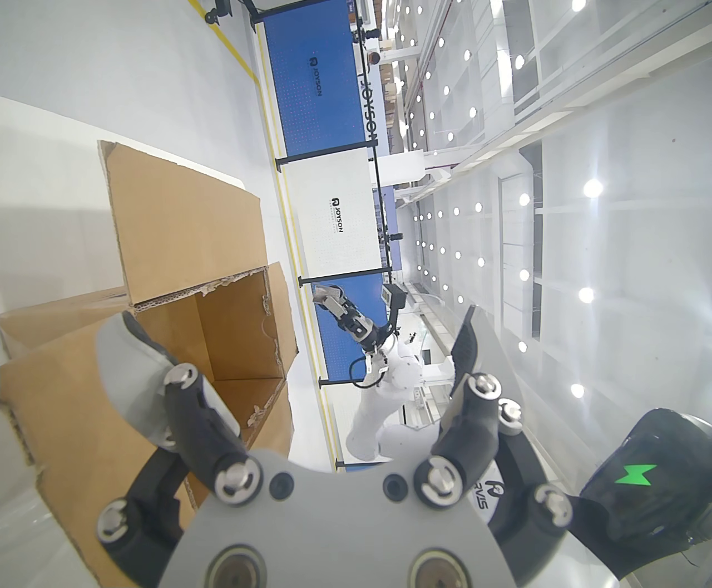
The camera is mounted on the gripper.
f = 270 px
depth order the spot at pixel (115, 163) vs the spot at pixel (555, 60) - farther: The spot at pixel (555, 60)
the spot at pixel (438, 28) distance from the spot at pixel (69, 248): 8.00 m
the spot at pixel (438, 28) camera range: 5.32 m
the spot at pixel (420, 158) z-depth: 5.52 m
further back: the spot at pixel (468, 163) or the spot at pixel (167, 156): The spot at pixel (468, 163)
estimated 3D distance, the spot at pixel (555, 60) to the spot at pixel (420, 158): 2.59 m
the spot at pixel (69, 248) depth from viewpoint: 0.29 m
